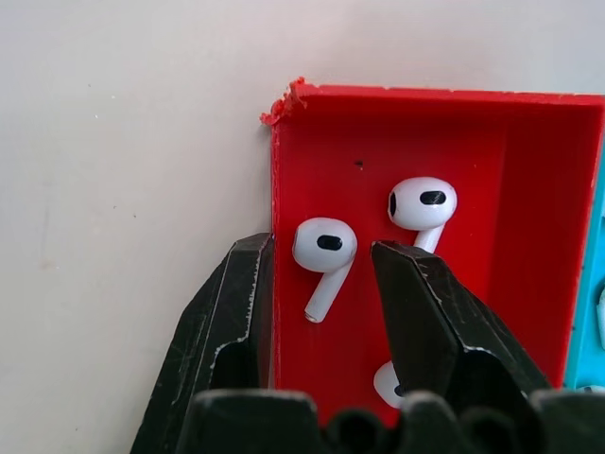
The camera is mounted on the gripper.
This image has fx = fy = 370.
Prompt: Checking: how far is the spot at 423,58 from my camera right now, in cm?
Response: ~10.4 cm

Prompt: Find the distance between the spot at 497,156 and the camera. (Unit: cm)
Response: ~11.2 cm

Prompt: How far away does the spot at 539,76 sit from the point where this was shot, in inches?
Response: ~4.3 in

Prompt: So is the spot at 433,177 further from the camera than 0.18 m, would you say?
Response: no

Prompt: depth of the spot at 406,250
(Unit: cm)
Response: ~10.0 cm

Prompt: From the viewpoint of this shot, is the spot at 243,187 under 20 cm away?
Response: yes

